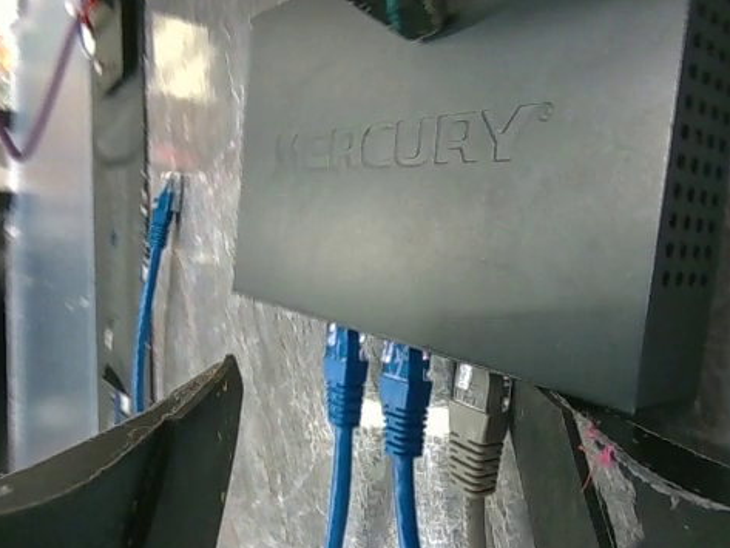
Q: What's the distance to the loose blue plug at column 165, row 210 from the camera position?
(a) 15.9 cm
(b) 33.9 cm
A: (b)
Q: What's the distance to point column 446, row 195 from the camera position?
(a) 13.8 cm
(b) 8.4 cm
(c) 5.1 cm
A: (a)
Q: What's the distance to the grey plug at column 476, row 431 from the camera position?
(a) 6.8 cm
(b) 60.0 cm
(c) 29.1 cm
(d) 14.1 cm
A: (d)
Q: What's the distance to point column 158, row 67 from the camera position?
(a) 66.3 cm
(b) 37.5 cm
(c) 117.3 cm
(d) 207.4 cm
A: (b)
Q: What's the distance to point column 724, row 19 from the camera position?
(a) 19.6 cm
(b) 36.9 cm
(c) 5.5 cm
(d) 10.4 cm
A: (d)
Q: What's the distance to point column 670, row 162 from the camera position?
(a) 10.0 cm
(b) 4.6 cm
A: (a)
